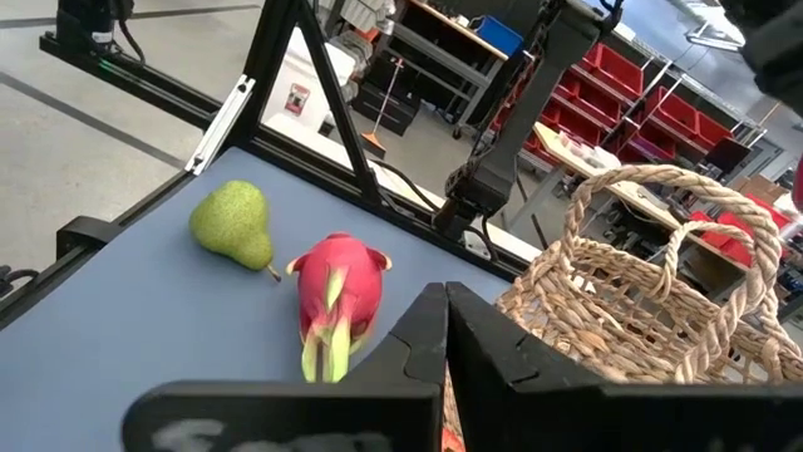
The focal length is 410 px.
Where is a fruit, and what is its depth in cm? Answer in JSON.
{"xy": [230, 215], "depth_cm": 39.2}
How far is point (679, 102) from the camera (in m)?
3.969
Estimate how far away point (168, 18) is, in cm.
288.2
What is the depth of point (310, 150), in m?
0.654
